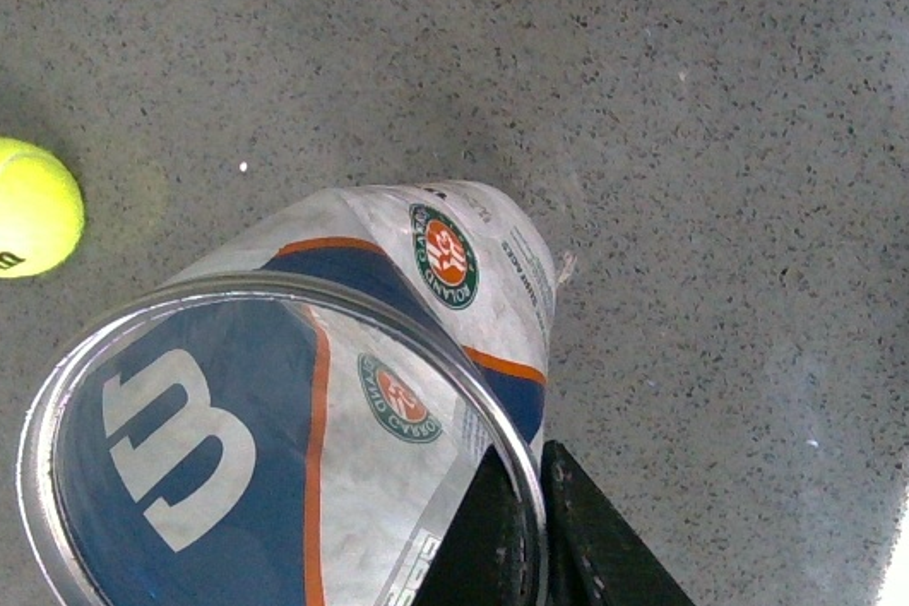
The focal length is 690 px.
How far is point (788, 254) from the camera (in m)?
0.276
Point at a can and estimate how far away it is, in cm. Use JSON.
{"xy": [278, 439], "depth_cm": 14.0}
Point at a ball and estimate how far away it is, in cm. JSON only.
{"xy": [0, 209], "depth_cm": 31.0}
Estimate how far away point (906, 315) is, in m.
0.271
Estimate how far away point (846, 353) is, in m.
0.281
